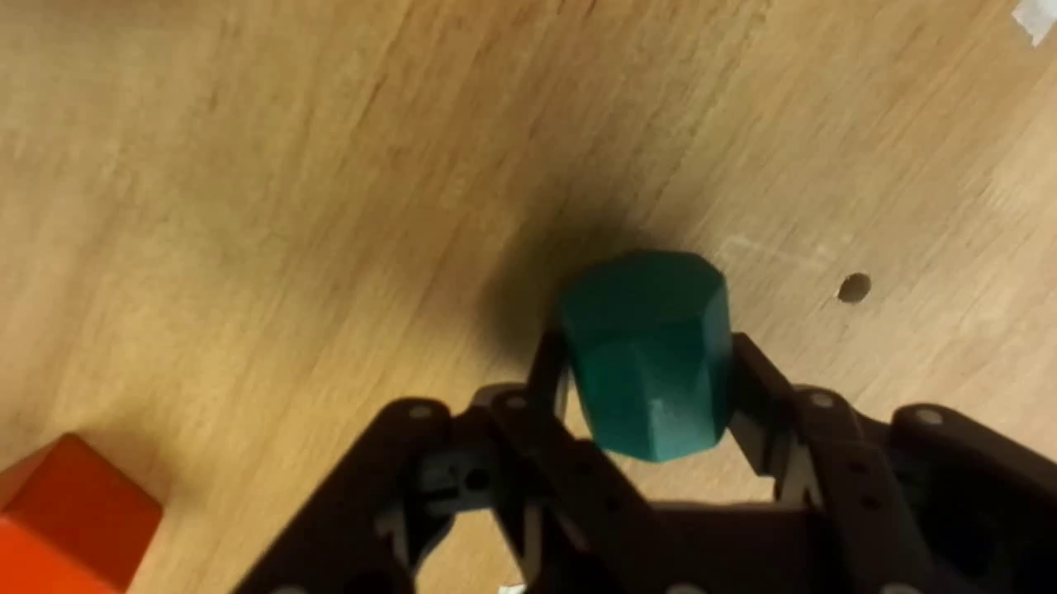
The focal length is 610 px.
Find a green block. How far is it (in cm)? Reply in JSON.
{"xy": [653, 355], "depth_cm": 13.3}
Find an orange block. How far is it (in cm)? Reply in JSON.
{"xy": [82, 512], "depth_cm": 14.1}
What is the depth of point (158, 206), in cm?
13.2
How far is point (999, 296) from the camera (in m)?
0.19
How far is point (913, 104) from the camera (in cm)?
15.5
